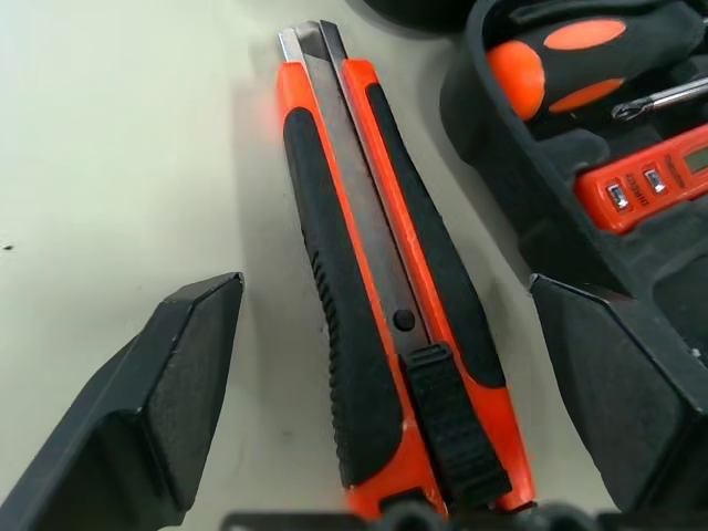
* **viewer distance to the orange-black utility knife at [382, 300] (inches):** 4
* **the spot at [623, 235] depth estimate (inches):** 4
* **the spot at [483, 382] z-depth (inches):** 4
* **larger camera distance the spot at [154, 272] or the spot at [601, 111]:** spot at [601, 111]
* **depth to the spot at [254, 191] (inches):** 5
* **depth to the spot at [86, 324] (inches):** 4
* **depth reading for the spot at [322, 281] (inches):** 4
